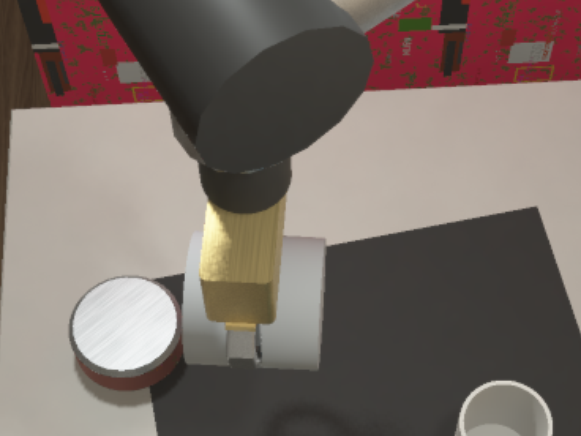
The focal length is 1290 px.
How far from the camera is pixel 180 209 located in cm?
107.2

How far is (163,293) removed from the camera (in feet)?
3.262

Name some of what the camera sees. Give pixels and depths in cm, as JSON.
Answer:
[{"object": "can", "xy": [127, 332], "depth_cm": 97.8}]

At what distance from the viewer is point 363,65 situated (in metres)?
0.575

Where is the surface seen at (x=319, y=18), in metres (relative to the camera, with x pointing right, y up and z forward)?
(0.012, 0.083, 0.540)

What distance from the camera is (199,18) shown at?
0.542 m

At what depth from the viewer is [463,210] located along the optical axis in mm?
1065

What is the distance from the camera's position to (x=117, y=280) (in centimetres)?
100.1

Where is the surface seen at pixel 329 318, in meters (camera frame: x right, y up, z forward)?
(0.031, -0.079, 1.019)

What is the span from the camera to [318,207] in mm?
1070

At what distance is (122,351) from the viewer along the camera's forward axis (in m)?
0.971
